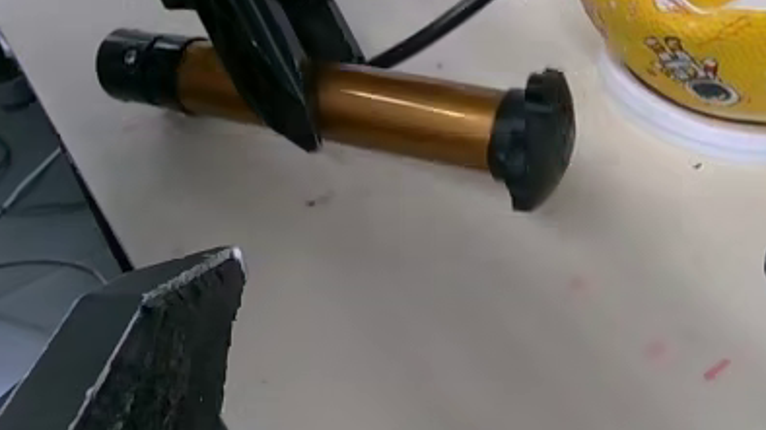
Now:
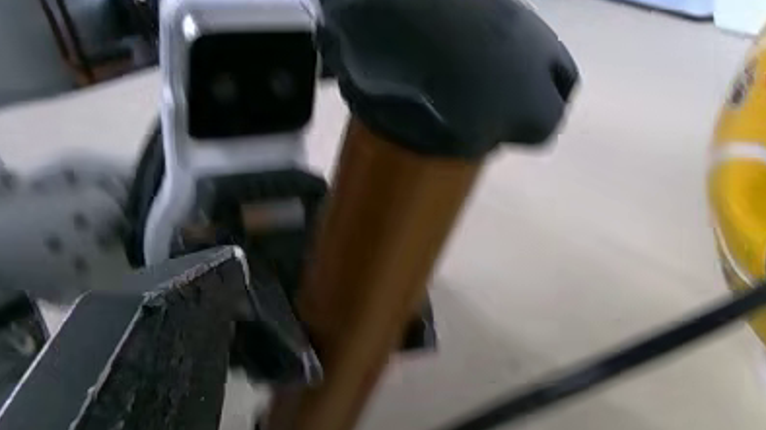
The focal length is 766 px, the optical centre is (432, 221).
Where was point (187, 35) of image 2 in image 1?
out of view
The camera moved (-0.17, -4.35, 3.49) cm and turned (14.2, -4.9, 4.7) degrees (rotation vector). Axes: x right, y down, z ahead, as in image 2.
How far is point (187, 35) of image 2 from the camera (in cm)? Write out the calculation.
Same point in image 1: out of view, so can't triangulate
Estimated depth ≈ 22.5 cm
